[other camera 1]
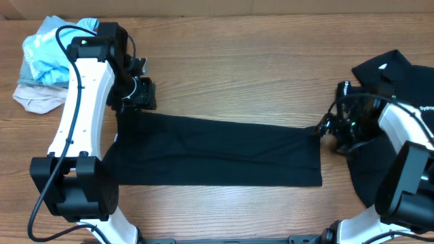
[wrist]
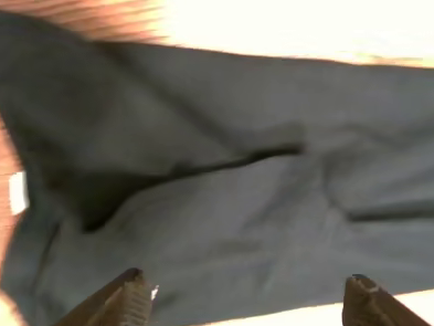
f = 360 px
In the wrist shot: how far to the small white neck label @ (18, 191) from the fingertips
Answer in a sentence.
Measured from the fingertips, the small white neck label @ (18, 191) is 8.1 in away.
